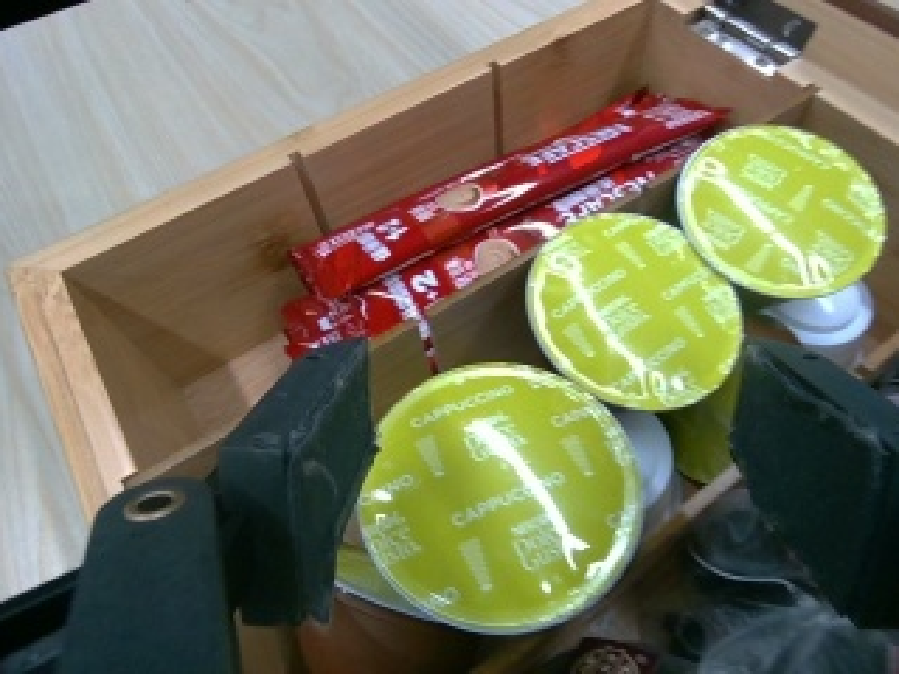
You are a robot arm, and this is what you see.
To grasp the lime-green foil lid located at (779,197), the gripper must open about 53 millimeters.
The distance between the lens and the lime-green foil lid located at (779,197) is 158 millimeters.
